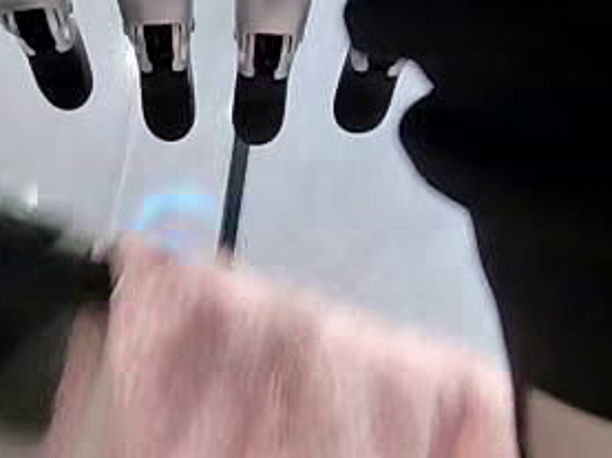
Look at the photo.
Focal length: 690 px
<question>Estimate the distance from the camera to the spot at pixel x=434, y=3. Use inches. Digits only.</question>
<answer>2.3</answer>
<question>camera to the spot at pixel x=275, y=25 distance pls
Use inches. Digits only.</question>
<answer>5.8</answer>
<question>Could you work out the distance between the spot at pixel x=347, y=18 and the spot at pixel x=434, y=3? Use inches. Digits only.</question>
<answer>0.7</answer>
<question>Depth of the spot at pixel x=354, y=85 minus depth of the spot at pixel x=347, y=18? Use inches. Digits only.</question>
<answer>3.5</answer>
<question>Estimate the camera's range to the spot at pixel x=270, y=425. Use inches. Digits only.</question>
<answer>8.8</answer>
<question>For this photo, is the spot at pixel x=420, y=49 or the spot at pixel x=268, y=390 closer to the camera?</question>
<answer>spot at pixel x=420, y=49</answer>
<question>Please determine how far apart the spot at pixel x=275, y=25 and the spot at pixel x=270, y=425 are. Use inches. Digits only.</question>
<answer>5.2</answer>
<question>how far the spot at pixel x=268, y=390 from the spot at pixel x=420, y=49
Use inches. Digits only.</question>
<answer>7.0</answer>
